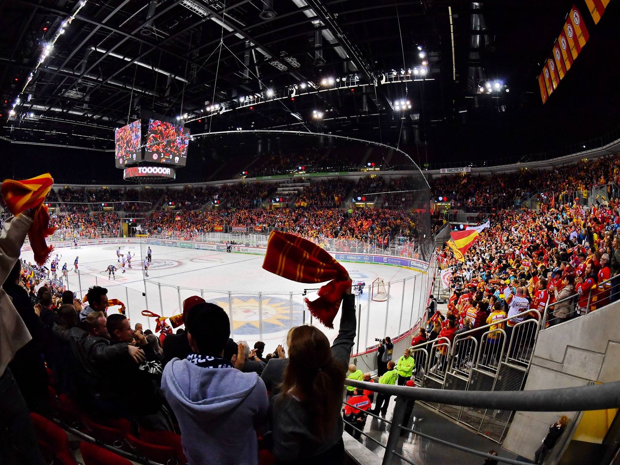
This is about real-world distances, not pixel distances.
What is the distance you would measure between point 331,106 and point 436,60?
28.5 feet

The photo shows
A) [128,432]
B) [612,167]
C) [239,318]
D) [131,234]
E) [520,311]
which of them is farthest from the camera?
[131,234]

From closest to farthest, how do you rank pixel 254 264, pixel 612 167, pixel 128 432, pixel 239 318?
pixel 128 432
pixel 239 318
pixel 254 264
pixel 612 167

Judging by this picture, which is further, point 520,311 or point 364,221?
point 364,221

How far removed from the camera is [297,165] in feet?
46.8

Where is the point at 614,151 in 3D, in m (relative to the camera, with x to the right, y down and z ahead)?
(18.01, -4.81, 21.82)

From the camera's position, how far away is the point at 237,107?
23657 millimetres

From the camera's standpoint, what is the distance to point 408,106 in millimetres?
24690

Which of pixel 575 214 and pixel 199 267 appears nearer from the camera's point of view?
pixel 575 214

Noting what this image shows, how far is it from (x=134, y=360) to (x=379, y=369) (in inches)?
287

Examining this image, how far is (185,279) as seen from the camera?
1740cm

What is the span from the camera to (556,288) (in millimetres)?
7370

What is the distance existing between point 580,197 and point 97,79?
1080 inches

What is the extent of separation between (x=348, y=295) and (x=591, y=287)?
5660 millimetres

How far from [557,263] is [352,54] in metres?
11.9

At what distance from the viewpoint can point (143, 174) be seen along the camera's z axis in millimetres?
16869

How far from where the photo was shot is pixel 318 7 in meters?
12.9

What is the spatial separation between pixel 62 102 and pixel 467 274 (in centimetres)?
2963

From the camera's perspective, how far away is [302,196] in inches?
553

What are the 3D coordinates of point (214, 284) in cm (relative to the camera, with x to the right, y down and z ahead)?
(-427, 230, 1570)

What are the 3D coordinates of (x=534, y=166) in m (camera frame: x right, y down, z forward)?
(17.09, -5.06, 27.90)

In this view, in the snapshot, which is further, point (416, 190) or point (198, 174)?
point (198, 174)

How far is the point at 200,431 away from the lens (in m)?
1.33
